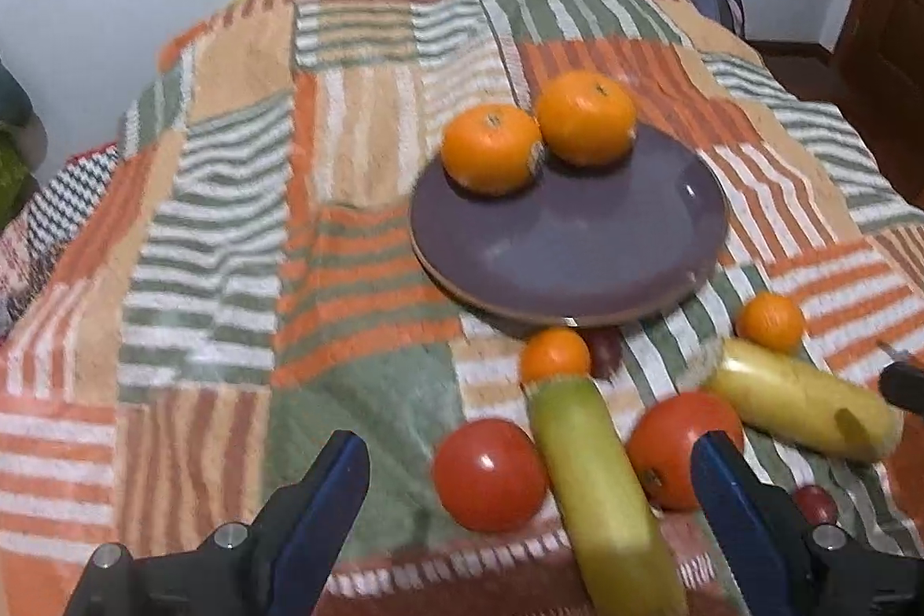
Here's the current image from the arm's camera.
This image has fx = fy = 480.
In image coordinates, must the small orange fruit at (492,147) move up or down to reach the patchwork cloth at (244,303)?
Down

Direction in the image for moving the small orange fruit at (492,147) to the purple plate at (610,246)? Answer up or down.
Down

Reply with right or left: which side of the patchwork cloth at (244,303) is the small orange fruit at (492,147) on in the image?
Right

